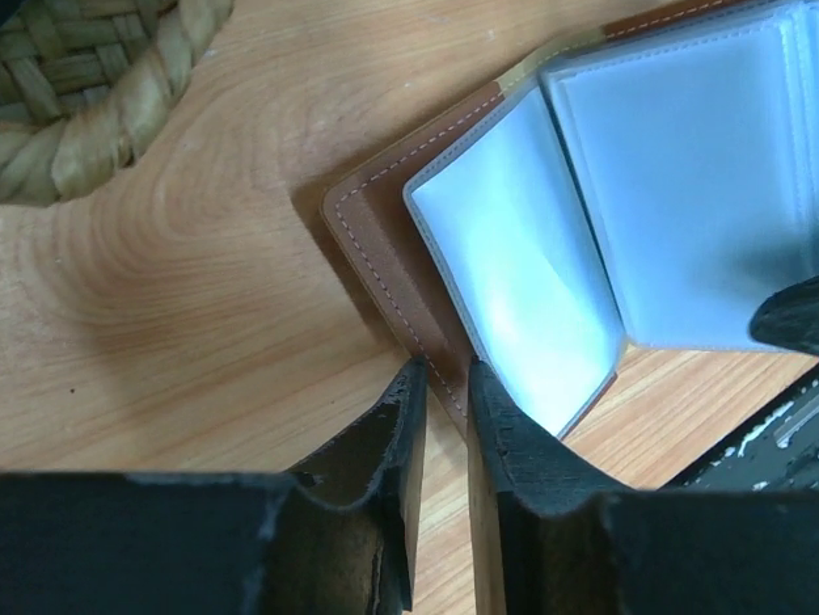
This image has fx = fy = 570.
[request] I want a half-size crop that includes the part of the basket seen at (x=47, y=156). Which half do I discard, left or right?
(A) right (B) left
[reply] A
[request] Swinging the camera to the right, is the basket seen at (x=47, y=156) lost from view earlier or later than the middle of the current shot?
(A) later (B) earlier
[reply] B
